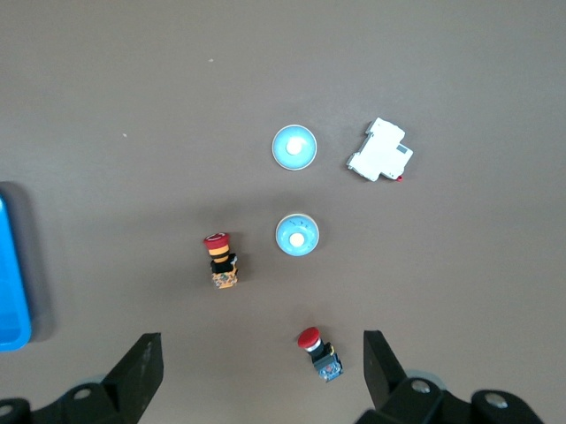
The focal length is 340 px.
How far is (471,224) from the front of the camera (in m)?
0.504

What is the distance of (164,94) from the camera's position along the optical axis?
0.492 metres

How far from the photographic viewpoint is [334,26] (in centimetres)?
46.9

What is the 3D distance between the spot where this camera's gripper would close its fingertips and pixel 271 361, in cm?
42.8

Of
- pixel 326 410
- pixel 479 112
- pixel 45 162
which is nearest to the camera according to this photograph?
pixel 479 112

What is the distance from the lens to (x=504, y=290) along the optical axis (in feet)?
1.696

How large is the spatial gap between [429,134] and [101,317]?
58.2 centimetres

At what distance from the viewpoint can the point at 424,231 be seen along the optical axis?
509 mm

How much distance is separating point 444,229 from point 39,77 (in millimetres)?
637

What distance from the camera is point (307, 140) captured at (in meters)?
0.477

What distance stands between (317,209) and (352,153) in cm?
9.7

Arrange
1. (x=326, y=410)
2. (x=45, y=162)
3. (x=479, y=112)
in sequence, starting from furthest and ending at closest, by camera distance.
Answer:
1. (x=326, y=410)
2. (x=45, y=162)
3. (x=479, y=112)

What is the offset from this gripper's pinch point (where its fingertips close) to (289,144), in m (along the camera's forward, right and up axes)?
(0.304, 0.017, 0.154)

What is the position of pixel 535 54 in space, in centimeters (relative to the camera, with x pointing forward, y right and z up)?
(46.3, 34.2, 21.8)

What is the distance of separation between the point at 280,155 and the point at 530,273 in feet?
1.359

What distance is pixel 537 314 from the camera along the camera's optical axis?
1.708 feet

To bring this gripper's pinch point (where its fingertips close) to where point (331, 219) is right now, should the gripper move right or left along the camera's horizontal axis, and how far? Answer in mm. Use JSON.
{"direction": "right", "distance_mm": 80}

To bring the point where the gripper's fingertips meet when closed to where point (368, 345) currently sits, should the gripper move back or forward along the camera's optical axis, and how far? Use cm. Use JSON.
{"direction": "back", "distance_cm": 2.2}

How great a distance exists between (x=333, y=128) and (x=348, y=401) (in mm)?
437

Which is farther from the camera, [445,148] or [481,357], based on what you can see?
[481,357]

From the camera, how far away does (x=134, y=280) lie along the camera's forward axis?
0.539 m

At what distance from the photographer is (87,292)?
546 millimetres

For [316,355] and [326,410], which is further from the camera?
[326,410]

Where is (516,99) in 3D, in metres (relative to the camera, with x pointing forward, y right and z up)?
(0.473, 0.324, 0.159)

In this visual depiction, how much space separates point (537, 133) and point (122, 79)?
0.598 metres

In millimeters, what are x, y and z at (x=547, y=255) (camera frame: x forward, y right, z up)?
(506, 392, -63)
